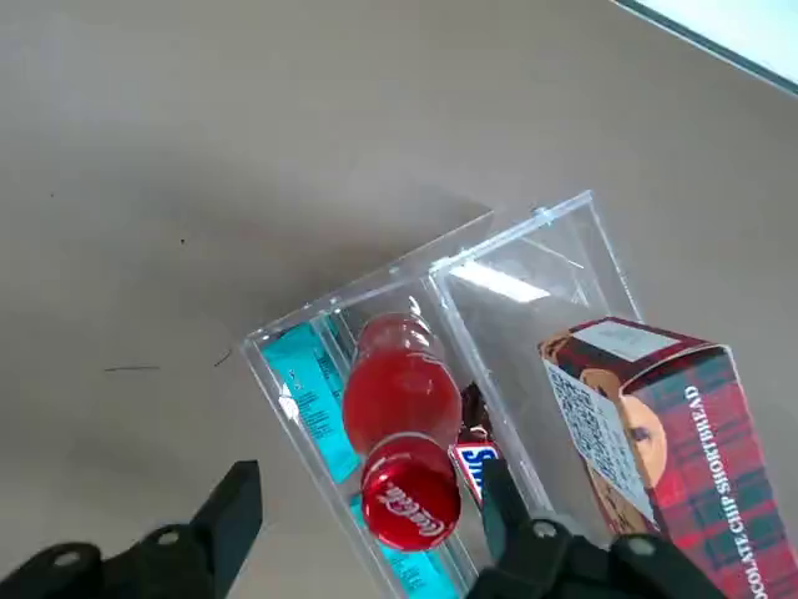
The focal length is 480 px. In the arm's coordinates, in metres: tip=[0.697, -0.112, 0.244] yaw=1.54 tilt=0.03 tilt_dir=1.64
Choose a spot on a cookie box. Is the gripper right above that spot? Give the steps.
Cookie box: pixel (647, 419)
Where the gripper would land: (374, 470)
Offset right in the picture ≈ 0.091 m
Offset up in the picture ≈ 0.014 m
Picture right, in the arm's axes = (cos(yaw), sin(yaw)) = (cos(1.54), sin(1.54)) = (0.031, 1.000)
Picture up, in the arm's axes = (-sin(yaw), cos(yaw)) = (-1.000, 0.031)
Move = offset right × picture right + offset up × picture up = 0.091 × (0.031, 1.000) + 0.014 × (-1.000, 0.031) = (-0.011, 0.091) m
Target = tip + move = (0.697, -0.112) + (-0.011, 0.091) = (0.686, -0.021) m
Length of the move = √((-0.011)² + 0.091²) = 0.092 m
Lined up (within 0.02 m)? 0.092 ≥ 0.02, so no
